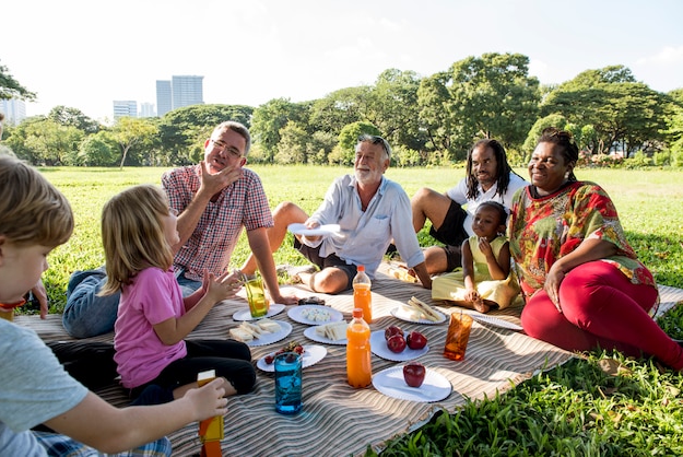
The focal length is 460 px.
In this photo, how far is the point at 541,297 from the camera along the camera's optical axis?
324 cm

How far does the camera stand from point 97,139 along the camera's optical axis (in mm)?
46909

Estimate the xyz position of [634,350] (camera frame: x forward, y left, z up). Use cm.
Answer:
(290, -186, -77)

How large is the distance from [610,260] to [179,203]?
320cm

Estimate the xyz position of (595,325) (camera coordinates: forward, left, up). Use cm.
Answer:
(289, -160, -61)

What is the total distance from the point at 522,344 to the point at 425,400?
3.78ft

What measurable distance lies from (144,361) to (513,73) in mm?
46338

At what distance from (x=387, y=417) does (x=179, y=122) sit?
224 ft

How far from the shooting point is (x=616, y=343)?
9.68 feet

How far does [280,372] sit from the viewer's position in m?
2.27

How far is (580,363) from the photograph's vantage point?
2.85m

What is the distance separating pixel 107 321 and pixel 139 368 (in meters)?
1.11

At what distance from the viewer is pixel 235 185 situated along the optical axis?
12.4 feet

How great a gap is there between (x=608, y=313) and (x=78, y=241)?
7029 millimetres

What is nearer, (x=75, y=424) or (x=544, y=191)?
(x=75, y=424)

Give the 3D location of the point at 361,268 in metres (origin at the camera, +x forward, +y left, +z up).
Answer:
(3.24, -0.14, -0.28)

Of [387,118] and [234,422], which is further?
[387,118]

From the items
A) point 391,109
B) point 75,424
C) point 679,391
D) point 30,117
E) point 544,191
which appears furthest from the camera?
point 30,117

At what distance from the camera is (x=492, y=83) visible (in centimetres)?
4036

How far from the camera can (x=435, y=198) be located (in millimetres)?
4860

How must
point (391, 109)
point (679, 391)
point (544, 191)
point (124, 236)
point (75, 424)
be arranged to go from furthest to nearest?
1. point (391, 109)
2. point (544, 191)
3. point (679, 391)
4. point (124, 236)
5. point (75, 424)

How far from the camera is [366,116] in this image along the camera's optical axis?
2049 inches

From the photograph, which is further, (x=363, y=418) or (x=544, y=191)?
(x=544, y=191)
